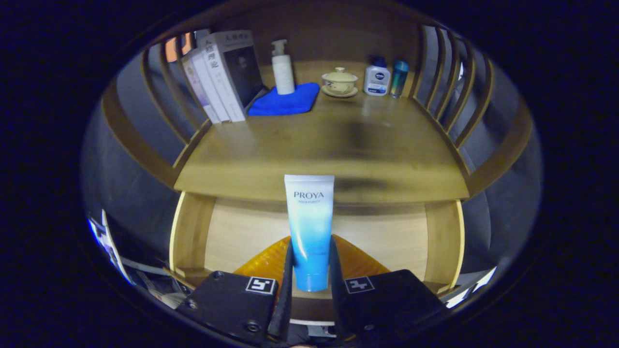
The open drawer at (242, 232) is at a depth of 27 cm.
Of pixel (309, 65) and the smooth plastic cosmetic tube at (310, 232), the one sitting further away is pixel (309, 65).
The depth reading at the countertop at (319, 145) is 23 cm.
